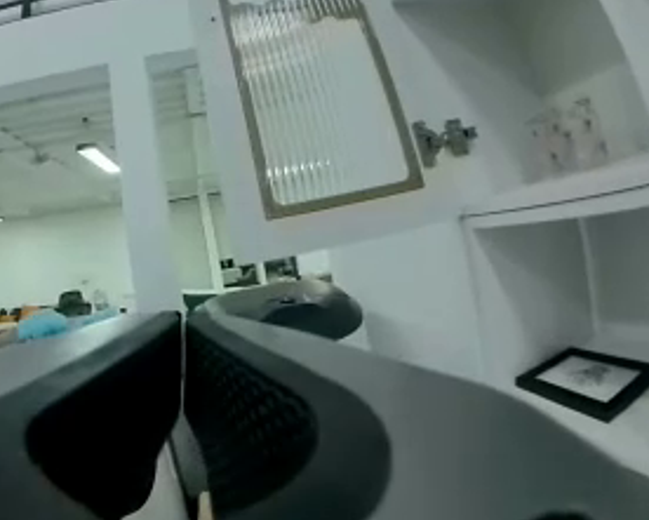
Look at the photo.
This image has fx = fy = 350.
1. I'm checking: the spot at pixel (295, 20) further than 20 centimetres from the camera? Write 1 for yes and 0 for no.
1
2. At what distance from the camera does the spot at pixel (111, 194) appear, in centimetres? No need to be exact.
423
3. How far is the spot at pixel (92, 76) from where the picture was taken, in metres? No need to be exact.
1.50
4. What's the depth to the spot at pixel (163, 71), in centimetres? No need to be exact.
168
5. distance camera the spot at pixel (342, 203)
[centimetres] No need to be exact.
44
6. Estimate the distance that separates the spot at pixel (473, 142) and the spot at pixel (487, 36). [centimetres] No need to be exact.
19
